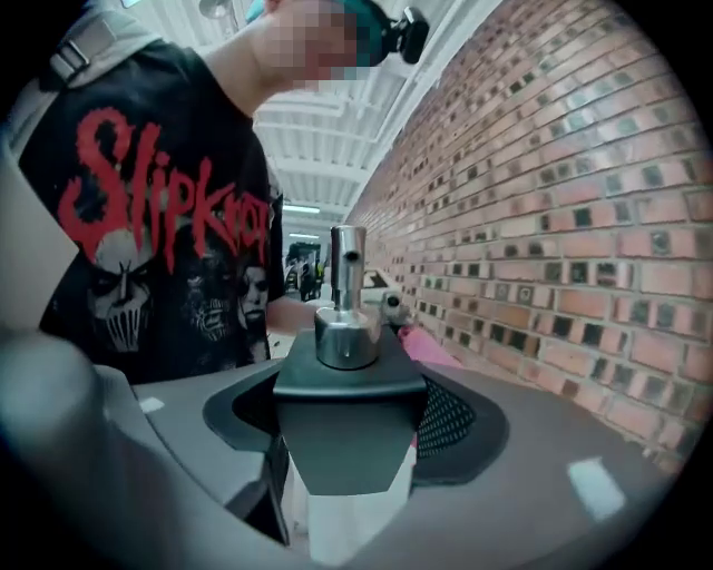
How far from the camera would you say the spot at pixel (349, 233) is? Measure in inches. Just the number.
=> 3.2
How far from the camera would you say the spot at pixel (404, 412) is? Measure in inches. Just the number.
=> 2.9
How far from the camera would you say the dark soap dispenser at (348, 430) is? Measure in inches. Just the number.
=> 2.8
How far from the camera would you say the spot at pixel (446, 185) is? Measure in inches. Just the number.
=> 25.8
